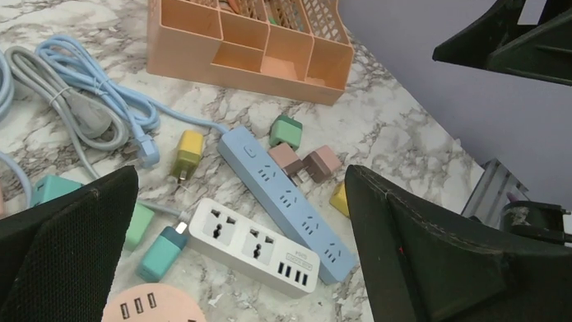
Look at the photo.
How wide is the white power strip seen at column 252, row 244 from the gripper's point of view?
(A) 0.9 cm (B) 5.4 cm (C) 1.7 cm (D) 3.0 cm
(B)
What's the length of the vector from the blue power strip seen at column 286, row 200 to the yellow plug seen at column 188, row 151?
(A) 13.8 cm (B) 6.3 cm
(A)
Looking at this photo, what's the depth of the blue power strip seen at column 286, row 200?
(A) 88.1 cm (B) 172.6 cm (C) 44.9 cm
(C)
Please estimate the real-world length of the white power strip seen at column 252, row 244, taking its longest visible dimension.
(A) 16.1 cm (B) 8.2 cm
(A)
